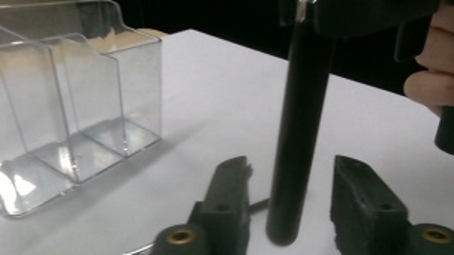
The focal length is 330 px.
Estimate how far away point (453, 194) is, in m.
0.294
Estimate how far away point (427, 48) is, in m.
0.155
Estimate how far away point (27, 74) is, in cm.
16.2
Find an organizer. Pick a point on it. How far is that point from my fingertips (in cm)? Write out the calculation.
Where the fingertips would meet: pixel (287, 185), depth ~ 11.4 cm
Organizer: pixel (53, 71), depth ~ 17.1 cm
Forward = object depth - fingertip depth = 17.1 - 11.4 = 5.7 cm
Right of the fingertips ~ -11.9 cm
Down from the fingertips ~ -5.7 cm
Straight-line distance = sqrt(forward**2 + right**2 + down**2) = sqrt(5.7**2 + (-11.9)**2 + (-5.7)**2) = 14.4 cm
